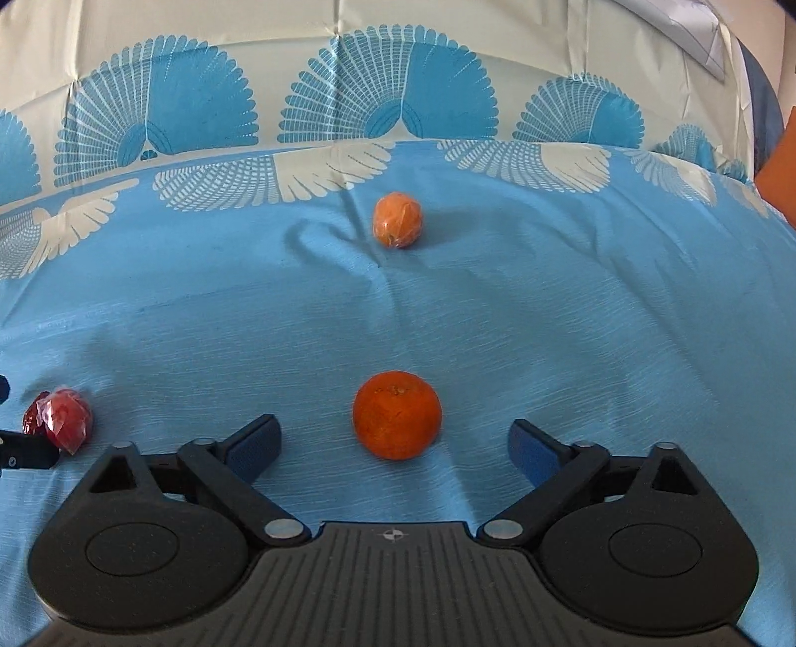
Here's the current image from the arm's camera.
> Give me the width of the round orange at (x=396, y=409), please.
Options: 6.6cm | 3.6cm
3.6cm
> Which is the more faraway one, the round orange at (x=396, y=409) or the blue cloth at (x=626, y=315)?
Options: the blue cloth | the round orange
the blue cloth
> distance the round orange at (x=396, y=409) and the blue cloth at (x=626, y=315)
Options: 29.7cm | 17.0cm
17.0cm
